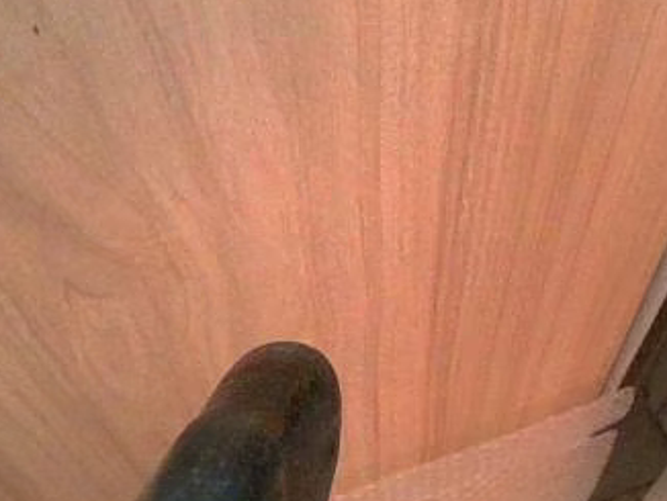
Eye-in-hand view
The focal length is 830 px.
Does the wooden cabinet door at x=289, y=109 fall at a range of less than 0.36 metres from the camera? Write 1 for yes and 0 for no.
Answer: 1
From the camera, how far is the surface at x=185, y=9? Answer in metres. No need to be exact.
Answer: ~0.21 metres
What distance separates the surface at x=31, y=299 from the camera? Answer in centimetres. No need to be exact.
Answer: ~26 centimetres
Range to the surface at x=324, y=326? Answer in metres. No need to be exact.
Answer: ~0.33 metres
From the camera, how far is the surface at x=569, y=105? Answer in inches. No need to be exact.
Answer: ~11 inches
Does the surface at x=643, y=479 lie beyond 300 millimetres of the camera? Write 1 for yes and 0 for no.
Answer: 1
